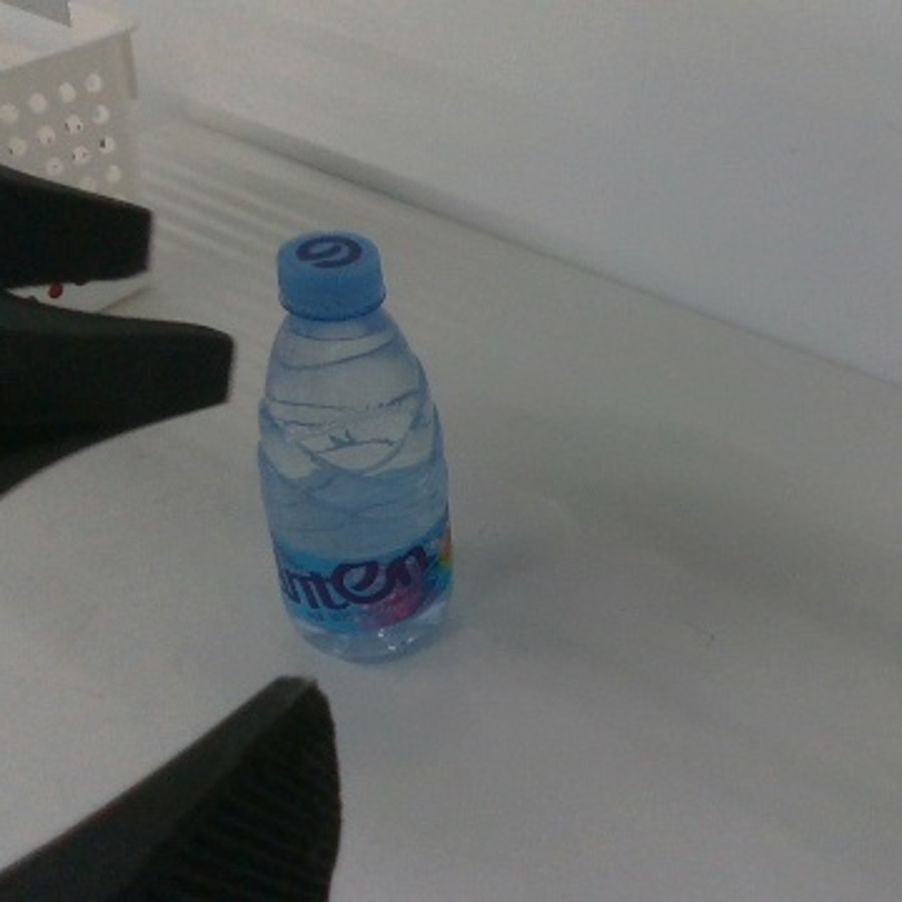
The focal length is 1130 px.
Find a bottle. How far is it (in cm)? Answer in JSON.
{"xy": [357, 477], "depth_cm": 38.0}
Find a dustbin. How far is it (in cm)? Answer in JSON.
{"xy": [6, 88], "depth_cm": 50.3}
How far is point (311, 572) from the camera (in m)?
0.401
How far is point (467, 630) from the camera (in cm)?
45.4
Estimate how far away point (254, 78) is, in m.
0.776
